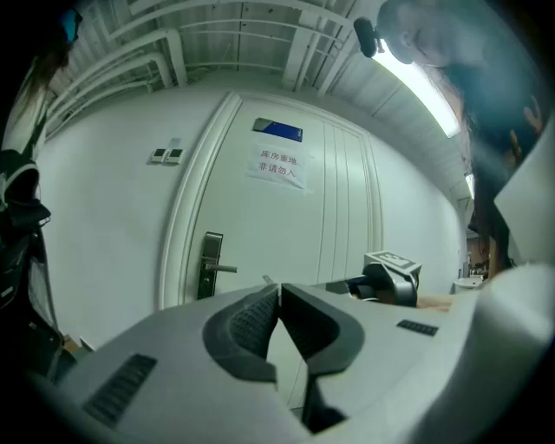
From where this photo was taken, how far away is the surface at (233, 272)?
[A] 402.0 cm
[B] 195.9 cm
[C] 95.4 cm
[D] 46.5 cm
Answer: D
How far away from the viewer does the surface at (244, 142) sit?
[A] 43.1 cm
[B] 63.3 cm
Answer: B
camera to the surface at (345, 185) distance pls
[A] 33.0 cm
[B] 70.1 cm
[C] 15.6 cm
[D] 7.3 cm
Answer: B
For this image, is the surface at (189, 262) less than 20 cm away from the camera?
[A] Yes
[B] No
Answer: B
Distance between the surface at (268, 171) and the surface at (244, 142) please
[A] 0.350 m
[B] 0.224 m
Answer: B
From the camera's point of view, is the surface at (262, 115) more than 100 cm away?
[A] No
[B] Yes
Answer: A
